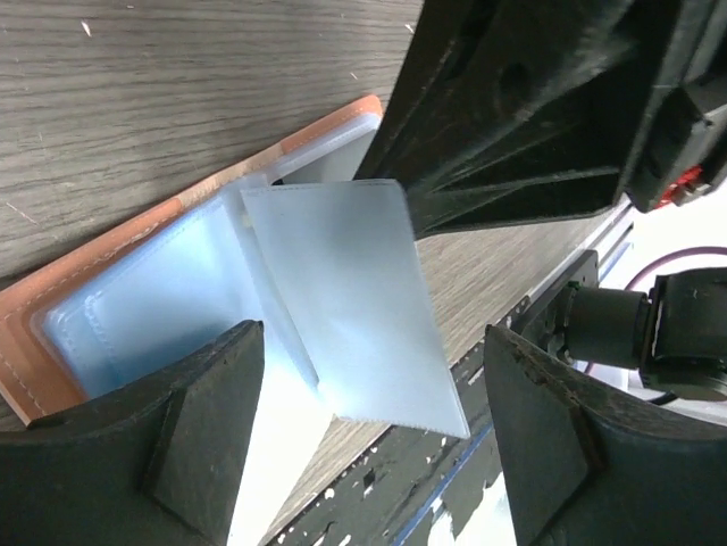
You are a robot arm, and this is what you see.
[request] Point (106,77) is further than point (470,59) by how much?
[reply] 2.9 centimeters
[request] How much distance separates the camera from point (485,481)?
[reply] 32.0 centimeters
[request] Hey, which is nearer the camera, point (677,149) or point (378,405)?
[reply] point (677,149)
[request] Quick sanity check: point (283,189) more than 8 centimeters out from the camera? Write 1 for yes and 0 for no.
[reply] 1
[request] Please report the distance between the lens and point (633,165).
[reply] 11.4 centimeters
